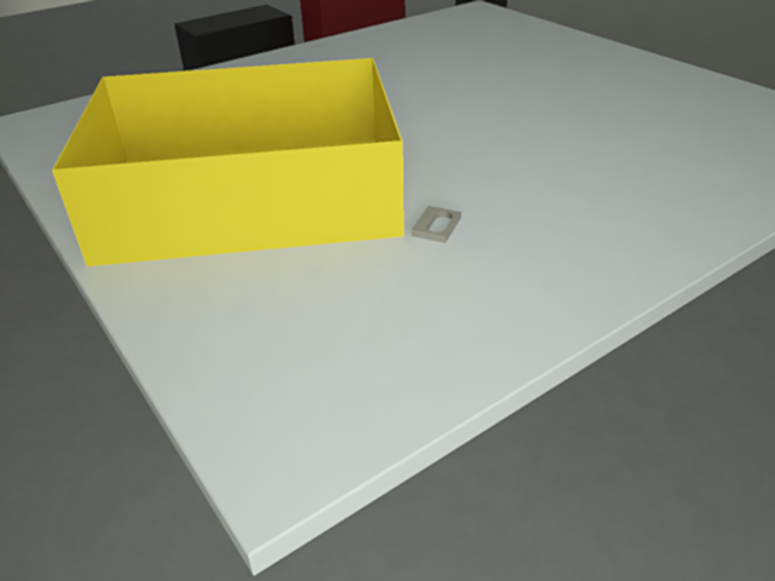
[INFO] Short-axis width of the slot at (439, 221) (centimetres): 2.3
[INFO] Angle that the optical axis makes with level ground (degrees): 38
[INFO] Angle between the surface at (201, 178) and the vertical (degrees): 0
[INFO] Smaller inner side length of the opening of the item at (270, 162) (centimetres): 28.2
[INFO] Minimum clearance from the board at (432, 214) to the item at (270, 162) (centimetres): 0.9
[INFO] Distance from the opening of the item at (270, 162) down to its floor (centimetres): 12.8
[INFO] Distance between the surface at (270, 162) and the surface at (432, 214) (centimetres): 22.5
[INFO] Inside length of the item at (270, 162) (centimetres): 38.4
